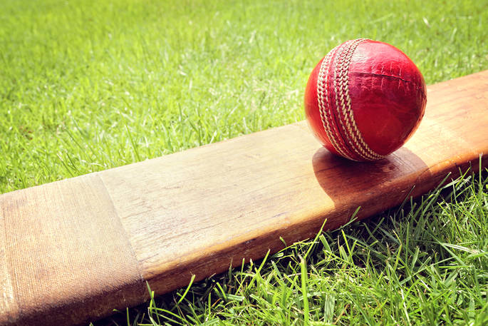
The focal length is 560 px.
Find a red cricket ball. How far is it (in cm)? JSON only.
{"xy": [365, 100], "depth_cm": 32.0}
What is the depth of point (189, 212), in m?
0.33
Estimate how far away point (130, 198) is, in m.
0.34
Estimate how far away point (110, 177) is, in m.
0.36
